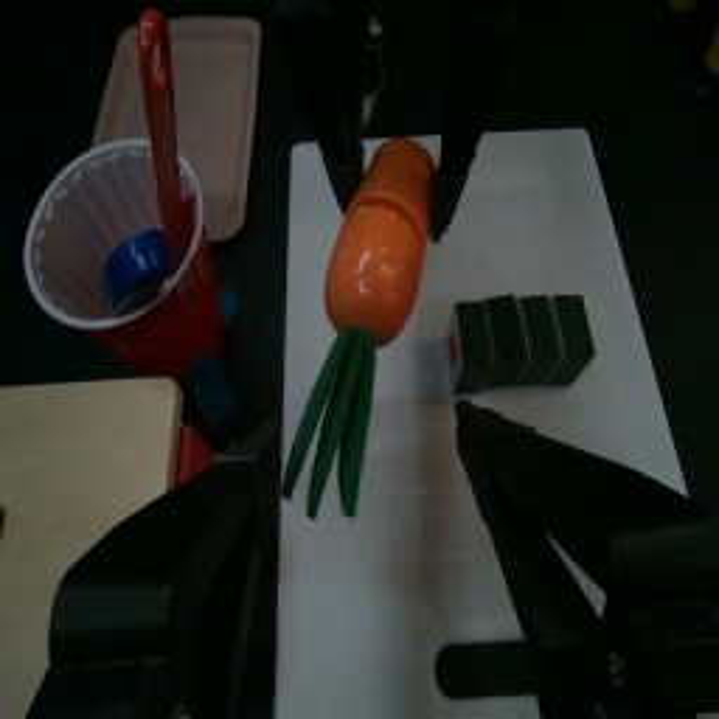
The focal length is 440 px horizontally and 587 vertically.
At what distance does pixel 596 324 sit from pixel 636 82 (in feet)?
0.725

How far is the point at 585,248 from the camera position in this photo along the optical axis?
364 millimetres

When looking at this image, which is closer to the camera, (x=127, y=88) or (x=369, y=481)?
(x=369, y=481)

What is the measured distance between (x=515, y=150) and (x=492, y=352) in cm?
18.3

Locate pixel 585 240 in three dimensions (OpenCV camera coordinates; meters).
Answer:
(0.188, -0.077, 0.367)

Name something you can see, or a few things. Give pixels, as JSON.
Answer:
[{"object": "green leaf", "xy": [335, 439]}]

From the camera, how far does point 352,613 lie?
276 millimetres

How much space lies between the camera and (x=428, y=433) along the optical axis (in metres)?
0.312

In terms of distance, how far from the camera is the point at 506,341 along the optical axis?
11.60 inches

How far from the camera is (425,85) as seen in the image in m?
0.438

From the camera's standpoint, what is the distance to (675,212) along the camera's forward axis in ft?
1.246

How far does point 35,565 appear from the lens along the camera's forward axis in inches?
7.32

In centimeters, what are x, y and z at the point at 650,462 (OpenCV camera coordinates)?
(20.3, 5.2, 30.6)

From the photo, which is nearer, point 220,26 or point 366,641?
point 366,641

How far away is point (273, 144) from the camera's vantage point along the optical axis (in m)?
0.408

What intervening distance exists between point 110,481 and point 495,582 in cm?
22.5

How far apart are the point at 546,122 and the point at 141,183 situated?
35.3cm

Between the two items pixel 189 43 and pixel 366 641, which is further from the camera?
pixel 189 43
